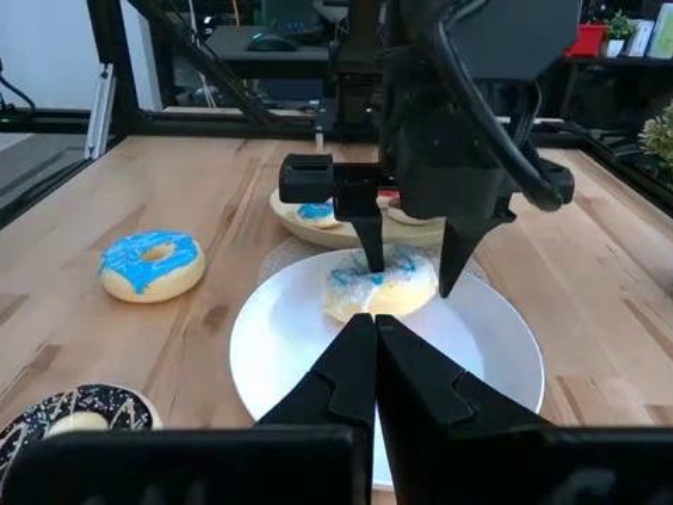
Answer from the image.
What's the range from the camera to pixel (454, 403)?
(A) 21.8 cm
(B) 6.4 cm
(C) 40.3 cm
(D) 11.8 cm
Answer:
B
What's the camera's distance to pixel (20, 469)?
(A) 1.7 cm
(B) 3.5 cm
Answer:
B
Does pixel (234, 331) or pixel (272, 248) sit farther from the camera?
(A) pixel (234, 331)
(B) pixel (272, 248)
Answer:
B
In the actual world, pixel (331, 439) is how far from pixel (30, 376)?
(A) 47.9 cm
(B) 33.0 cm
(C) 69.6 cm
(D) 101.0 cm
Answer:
B
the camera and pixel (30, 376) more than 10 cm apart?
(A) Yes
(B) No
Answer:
A
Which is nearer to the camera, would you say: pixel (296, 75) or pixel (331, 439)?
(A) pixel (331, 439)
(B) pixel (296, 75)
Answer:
A
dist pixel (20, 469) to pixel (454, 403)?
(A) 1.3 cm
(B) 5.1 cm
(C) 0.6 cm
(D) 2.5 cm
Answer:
B
